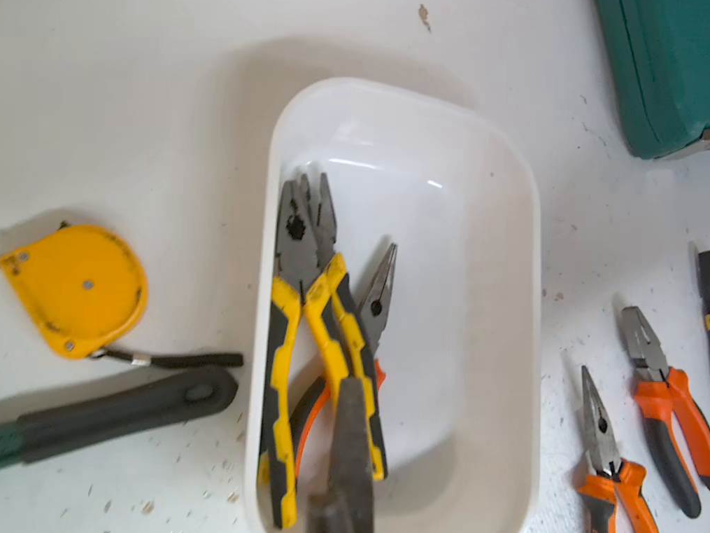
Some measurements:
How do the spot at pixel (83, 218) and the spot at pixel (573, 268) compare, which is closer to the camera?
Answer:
spot at pixel (83, 218)
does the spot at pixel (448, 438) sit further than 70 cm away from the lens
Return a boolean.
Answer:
false
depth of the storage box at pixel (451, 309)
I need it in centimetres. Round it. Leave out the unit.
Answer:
33
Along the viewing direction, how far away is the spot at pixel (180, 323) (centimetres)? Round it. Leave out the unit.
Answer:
27
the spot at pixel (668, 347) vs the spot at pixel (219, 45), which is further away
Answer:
spot at pixel (668, 347)
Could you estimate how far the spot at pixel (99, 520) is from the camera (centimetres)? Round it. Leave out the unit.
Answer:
23
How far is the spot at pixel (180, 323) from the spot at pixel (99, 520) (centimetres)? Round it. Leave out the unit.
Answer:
11
